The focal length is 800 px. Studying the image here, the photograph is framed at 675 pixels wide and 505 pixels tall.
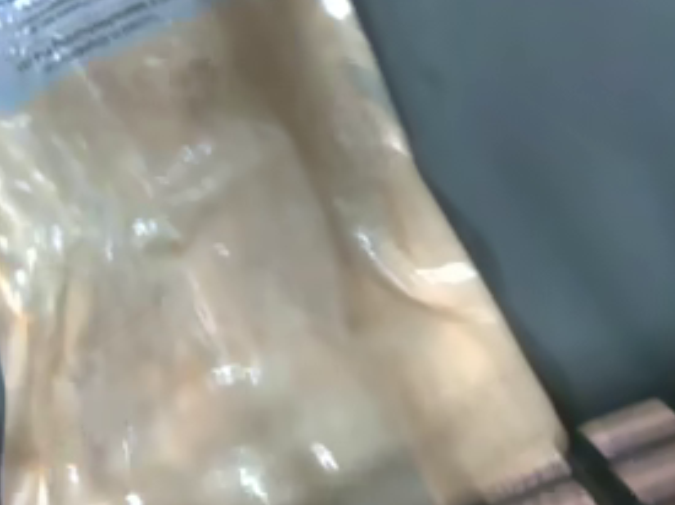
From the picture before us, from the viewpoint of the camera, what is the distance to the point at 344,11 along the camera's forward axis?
22.9 centimetres

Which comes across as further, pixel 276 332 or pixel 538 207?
pixel 538 207

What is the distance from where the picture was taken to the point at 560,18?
0.786 ft

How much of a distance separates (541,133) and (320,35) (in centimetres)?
7.4

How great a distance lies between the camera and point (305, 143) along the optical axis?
0.229 meters

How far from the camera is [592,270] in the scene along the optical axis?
0.821 feet

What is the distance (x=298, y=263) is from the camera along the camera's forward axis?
0.752 ft

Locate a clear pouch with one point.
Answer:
[200,241]

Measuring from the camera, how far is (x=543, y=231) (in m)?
0.248

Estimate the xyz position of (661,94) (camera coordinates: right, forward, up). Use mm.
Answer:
(100, 244, 49)

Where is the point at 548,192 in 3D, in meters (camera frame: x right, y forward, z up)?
(0.065, 0.247, 0.019)

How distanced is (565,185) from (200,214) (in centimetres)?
11.2

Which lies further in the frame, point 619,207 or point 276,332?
point 619,207

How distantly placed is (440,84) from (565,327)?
0.085 m

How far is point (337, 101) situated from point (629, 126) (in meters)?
0.091

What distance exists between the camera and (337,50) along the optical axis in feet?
0.754

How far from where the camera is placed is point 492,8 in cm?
23.8
